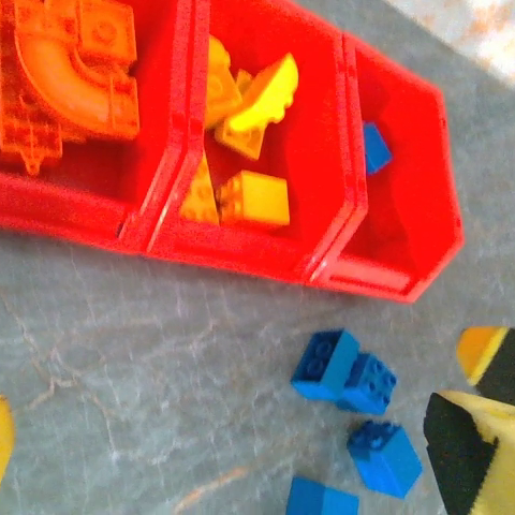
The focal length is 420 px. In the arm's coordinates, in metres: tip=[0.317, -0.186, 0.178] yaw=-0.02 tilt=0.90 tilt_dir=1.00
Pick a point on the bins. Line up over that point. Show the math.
Bins: pixel (24, 205)
Where the gripper would land: (53, 397)
Offset right in the image ≈ -0.030 m
Offset up in the image ≈ 0.090 m
Image right, in the arm's axes = (cos(yaw), sin(yaw)) = (cos(-0.02), sin(-0.02)) = (1.000, -0.020)
Image up, in the arm's axes = (-sin(yaw), cos(yaw)) = (0.020, 1.000)
Move = offset right · image right + offset up · image up = -0.030 · (1.000, -0.020) + 0.090 · (0.020, 1.000) = (-0.028, 0.091) m
Target = tip + move = (0.317, -0.186) + (-0.028, 0.091) = (0.289, -0.095) m
Distance to move = √((-0.028)² + 0.091²) = 0.095 m
Lined up already (within 0.02 m)? 0.095 ≥ 0.02, so no
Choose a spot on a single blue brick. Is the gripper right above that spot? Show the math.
Single blue brick: pixel (377, 146)
Where the gripper would land: (53, 397)
Offset right in the image ≈ 0.245 m
Offset up in the image ≈ 0.204 m
Image right, in the arm's axes = (cos(yaw), sin(yaw)) = (cos(-0.02), sin(-0.02)) = (1.000, -0.020)
Image up, in the arm's axes = (-sin(yaw), cos(yaw)) = (0.020, 1.000)
Move = offset right · image right + offset up · image up = 0.245 · (1.000, -0.020) + 0.204 · (0.020, 1.000) = (0.249, 0.199) m
Target = tip + move = (0.317, -0.186) + (0.249, 0.199) = (0.566, 0.013) m
Distance to move = √(0.249² + 0.199²) = 0.319 m
Lined up (within 0.02 m)? 0.319 ≥ 0.02, so no
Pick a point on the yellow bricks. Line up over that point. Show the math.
Yellow bricks: pixel (259, 197)
Where the gripper would land: (53, 397)
Offset right in the image ≈ 0.113 m
Offset up in the image ≈ 0.126 m
Image right, in the arm's axes = (cos(yaw), sin(yaw)) = (cos(-0.02), sin(-0.02)) = (1.000, -0.020)
Image up, in the arm's axes = (-sin(yaw), cos(yaw)) = (0.020, 1.000)
Move = offset right · image right + offset up · image up = 0.113 · (1.000, -0.020) + 0.126 · (0.020, 1.000) = (0.116, 0.124) m
Target = tip + move = (0.317, -0.186) + (0.116, 0.124) = (0.433, -0.062) m
Distance to move = √(0.116² + 0.124²) = 0.170 m
Lined up already (within 0.02 m)? 0.170 ≥ 0.02, so no
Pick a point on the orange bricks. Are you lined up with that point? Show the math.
Orange bricks: pixel (67, 75)
Where the gripper would land: (53, 397)
Offset right in the image ≈ -0.017 m (measured in the arm's xy plane; from this camera angle, the point appears right of the landing spot)
Offset up in the image ≈ 0.168 m
Image right, in the arm's axes = (cos(yaw), sin(yaw)) = (cos(-0.02), sin(-0.02)) = (1.000, -0.020)
Image up, in the arm's axes = (-sin(yaw), cos(yaw)) = (0.020, 1.000)
Move = offset right · image right + offset up · image up = -0.017 · (1.000, -0.020) + 0.168 · (0.020, 1.000) = (-0.014, 0.168) m
Target = tip + move = (0.317, -0.186) + (-0.014, 0.168) = (0.303, -0.018) m
Distance to move = √((-0.014)² + 0.168²) = 0.169 m
Lined up (within 0.02 m)? 0.169 ≥ 0.02, so no
